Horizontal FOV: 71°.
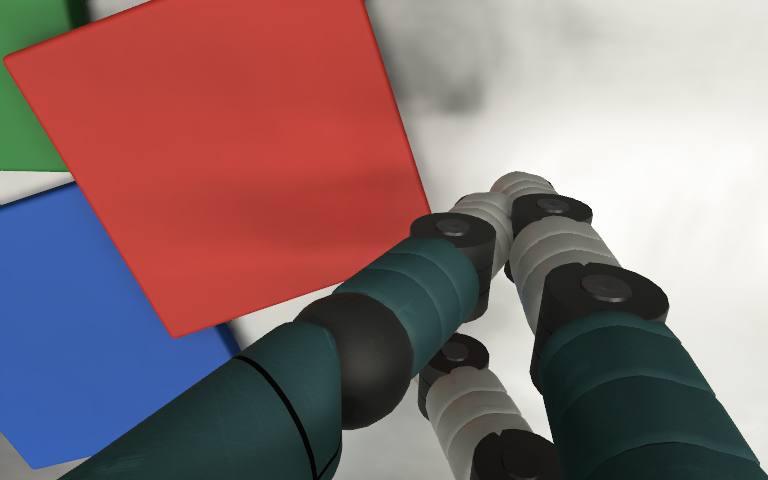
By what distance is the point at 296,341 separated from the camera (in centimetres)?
6.6

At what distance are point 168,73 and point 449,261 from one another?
10.8cm

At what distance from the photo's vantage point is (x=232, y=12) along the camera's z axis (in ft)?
0.486

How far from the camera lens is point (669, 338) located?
0.070 m

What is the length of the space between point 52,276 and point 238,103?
0.320ft

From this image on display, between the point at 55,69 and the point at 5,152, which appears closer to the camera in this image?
the point at 55,69

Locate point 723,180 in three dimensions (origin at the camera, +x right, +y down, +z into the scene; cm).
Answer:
(11.4, -2.0, 18.1)

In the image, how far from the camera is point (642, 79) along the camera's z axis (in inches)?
6.58

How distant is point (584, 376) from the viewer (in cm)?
6.6

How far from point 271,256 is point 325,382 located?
12.0 cm

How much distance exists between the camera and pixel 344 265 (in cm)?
18.2

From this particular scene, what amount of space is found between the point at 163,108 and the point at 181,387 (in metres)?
0.112

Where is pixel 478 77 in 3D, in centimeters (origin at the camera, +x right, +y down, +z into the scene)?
(2.9, -5.1, 16.8)

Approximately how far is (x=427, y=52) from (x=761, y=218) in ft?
0.423

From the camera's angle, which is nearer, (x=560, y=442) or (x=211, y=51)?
(x=560, y=442)

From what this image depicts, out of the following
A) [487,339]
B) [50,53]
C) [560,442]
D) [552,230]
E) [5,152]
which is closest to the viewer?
[560,442]

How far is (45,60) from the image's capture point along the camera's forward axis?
0.149 meters

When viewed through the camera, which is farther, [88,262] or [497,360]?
[497,360]

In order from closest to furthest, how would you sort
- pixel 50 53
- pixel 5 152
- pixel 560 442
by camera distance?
pixel 560 442 → pixel 50 53 → pixel 5 152

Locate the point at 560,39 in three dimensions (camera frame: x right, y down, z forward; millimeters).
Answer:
(53, -60, 163)

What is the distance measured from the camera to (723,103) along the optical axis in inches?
6.68

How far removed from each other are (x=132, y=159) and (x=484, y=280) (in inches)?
4.61

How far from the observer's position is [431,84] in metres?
0.169
